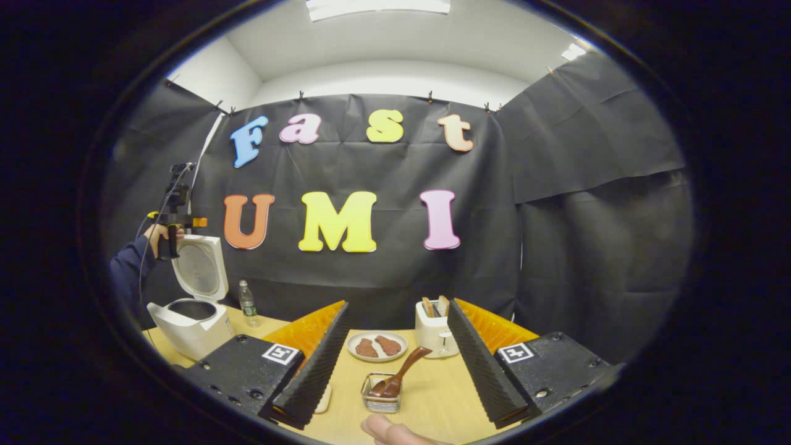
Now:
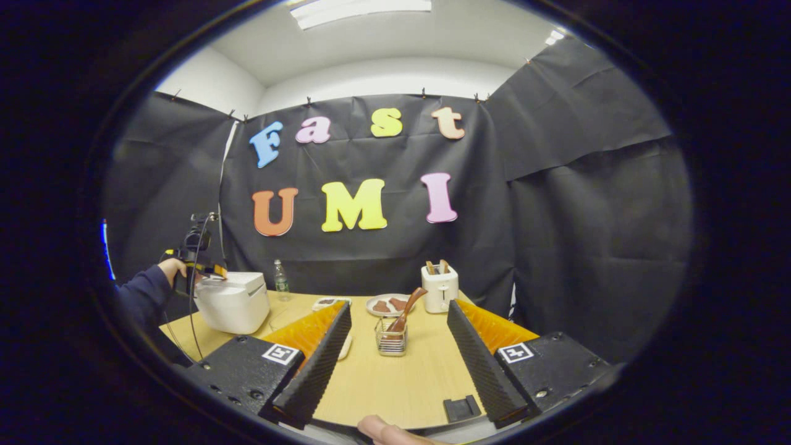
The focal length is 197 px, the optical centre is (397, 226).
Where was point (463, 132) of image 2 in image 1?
[471, 144]
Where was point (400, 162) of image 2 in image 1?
[397, 174]
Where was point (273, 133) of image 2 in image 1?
[256, 129]
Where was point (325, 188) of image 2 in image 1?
[306, 198]
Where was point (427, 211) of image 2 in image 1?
[426, 235]
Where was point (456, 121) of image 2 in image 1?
[464, 131]
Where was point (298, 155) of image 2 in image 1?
[279, 156]
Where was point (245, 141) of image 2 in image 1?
[226, 136]
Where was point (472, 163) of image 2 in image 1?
[479, 181]
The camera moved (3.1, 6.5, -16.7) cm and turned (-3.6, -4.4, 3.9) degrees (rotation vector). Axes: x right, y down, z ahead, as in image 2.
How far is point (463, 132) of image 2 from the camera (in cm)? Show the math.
Same point in image 1: (471, 144)
Lens distortion: too large to triangulate
Depth by eye ~ 106.1 cm
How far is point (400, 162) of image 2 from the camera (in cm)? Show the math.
Same point in image 1: (397, 174)
Lens distortion: too large to triangulate
Depth by eye ~ 106.5 cm
